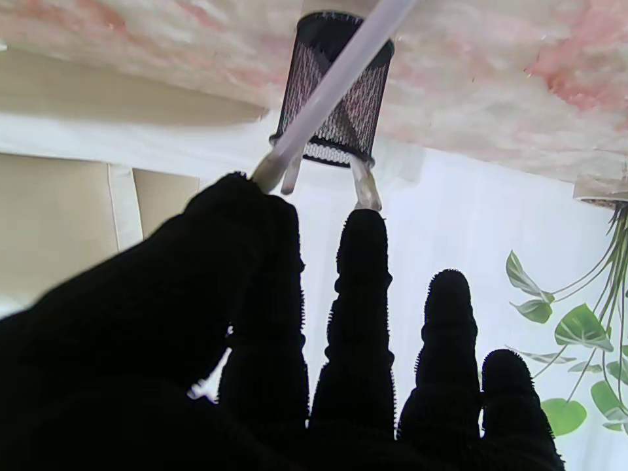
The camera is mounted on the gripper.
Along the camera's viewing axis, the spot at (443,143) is 21 inches out.
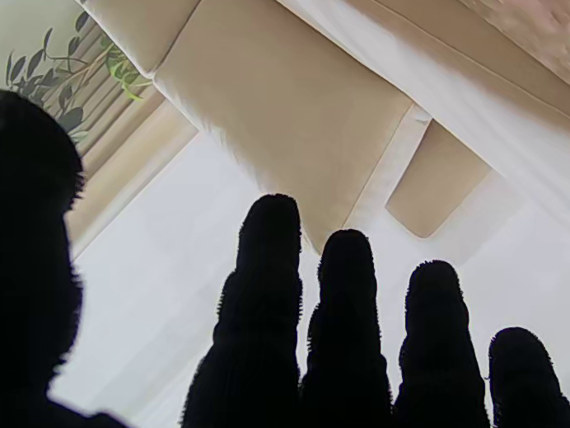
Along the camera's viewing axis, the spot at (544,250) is 18 inches out.
